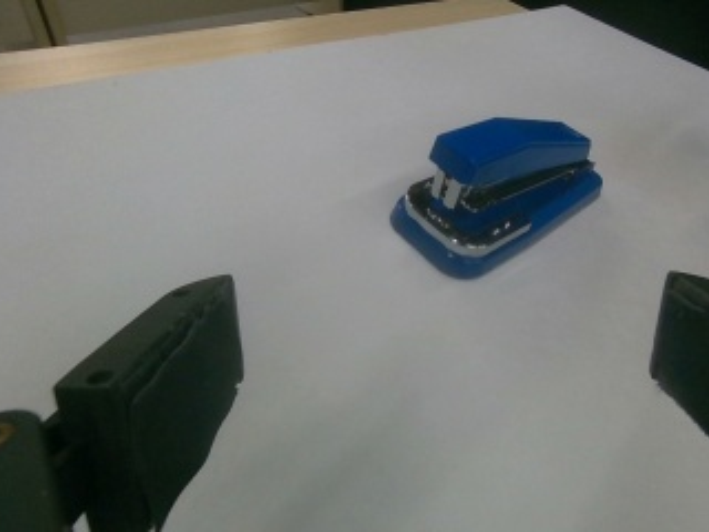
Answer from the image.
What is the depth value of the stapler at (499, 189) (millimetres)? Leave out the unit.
232
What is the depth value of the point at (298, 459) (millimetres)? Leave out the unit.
160
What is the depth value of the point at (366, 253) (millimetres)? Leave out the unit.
229
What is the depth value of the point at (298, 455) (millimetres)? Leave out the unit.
162
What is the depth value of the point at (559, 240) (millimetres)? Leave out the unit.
250
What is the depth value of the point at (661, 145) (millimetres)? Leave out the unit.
339
